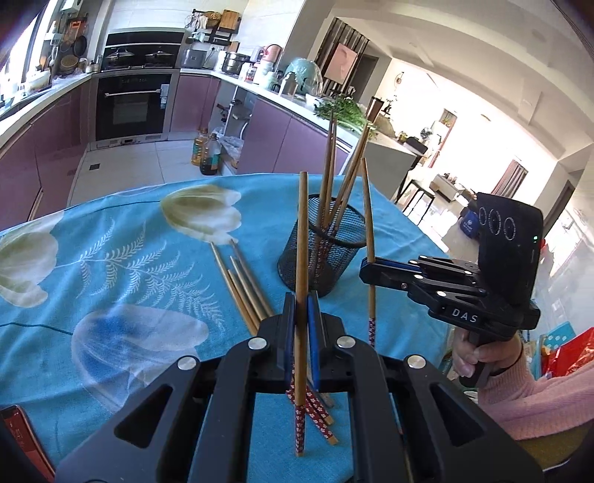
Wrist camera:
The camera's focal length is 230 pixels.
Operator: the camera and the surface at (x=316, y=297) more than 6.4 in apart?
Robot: No.
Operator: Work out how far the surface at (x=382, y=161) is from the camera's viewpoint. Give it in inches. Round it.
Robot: I'd estimate 38 in.
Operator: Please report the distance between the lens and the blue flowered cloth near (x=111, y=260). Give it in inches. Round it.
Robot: Its depth is about 8 in.
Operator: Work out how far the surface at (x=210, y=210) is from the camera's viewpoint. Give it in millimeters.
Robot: 325 mm or so.
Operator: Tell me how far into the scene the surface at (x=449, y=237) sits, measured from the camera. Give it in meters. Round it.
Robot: I'd say 2.96 m.
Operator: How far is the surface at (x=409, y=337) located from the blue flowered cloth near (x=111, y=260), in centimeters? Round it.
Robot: Approximately 40 cm.
